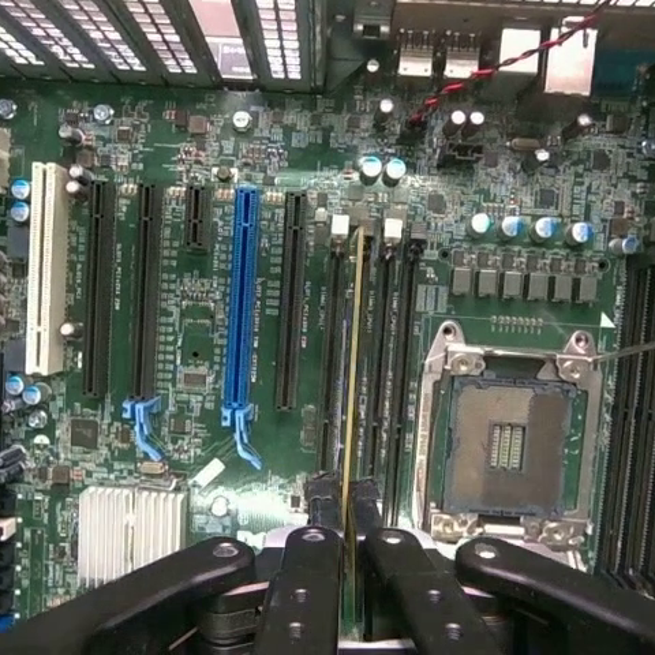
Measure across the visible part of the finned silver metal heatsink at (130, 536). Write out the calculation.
True size: about 4.4 cm
Edges: (80, 535), (183, 538)
Apparent size = sqrt((183 - 80)^2 + (538 - 535)^2) = 103 px
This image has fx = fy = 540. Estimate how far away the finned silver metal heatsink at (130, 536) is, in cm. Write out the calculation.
Distance from the camera = focal length * true size / apparent size = 540 * 4.4 / 103 = 23.1 cm
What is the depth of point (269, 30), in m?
0.174
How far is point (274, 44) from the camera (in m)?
0.183
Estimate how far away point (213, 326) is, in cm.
23.1
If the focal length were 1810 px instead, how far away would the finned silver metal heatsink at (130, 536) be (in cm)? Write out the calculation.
Distance from the camera = focal length * true size / apparent size = 1810 * 4.4 / 103 = 77.3 cm
